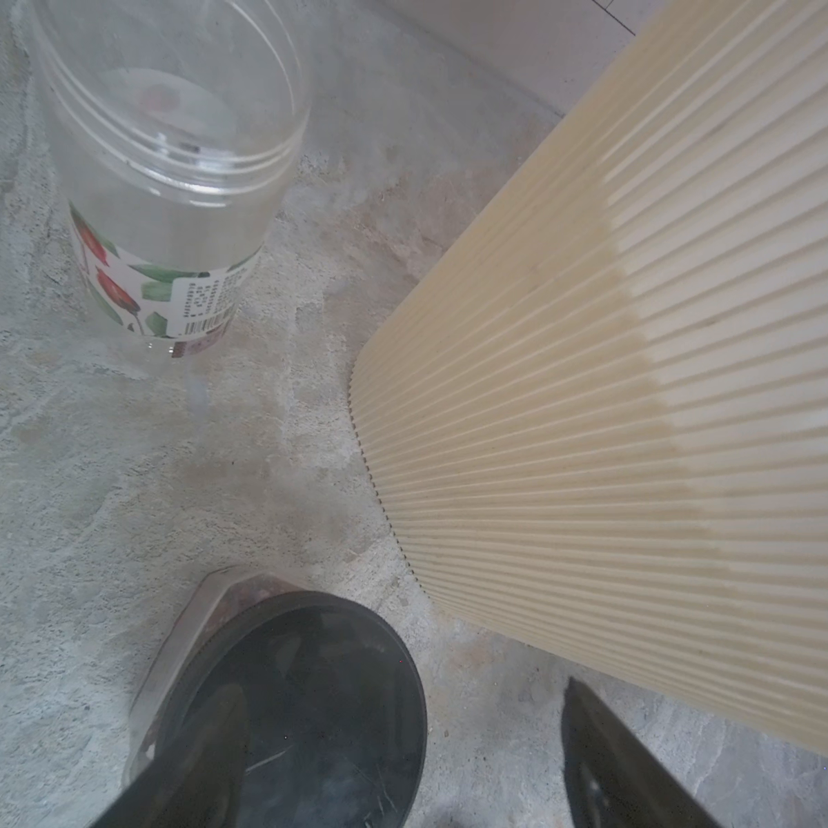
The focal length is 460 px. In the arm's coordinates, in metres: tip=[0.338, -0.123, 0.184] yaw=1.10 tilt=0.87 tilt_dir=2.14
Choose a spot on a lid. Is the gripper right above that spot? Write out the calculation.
Lid: at (295, 709)
Where the gripper would land: (311, 650)
Offset right in the picture ≈ -0.005 m
Offset up in the picture ≈ -0.015 m
Picture right, in the arm's axes = (cos(yaw), sin(yaw)) = (cos(1.10), sin(1.10)) = (0.454, 0.891)
Picture up, in the arm's axes = (-sin(yaw), cos(yaw)) = (-0.891, 0.454)
Move = offset right × picture right + offset up × picture up = -0.005 × (0.454, 0.891) + (-0.015) × (-0.891, 0.454) = (0.011, -0.011) m
Target = tip + move = (0.338, -0.123) + (0.011, -0.011) = (0.349, -0.134) m
Distance to move = √(0.011² + (-0.011)²) = 0.016 m
Lined up (within 0.02 m)? 0.016 < 0.02, so yes
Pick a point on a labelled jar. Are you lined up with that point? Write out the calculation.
Labelled jar: at (174, 192)
Where the gripper would land: (311, 650)
Offset right in the picture ≈ -0.054 m
Offset up in the picture ≈ 0.110 m
Picture right, in the arm's axes = (cos(yaw), sin(yaw)) = (cos(1.10), sin(1.10)) = (0.454, 0.891)
Picture up, in the arm's axes = (-sin(yaw), cos(yaw)) = (-0.891, 0.454)
Move = offset right × picture right + offset up × picture up = -0.054 × (0.454, 0.891) + 0.110 × (-0.891, 0.454) = (-0.123, 0.002) m
Target = tip + move = (0.338, -0.123) + (-0.123, 0.002) = (0.215, -0.121) m
Distance to move = √((-0.123)² + 0.002²) = 0.123 m
Lined up (within 0.02 m)? 0.123 ≥ 0.02, so no
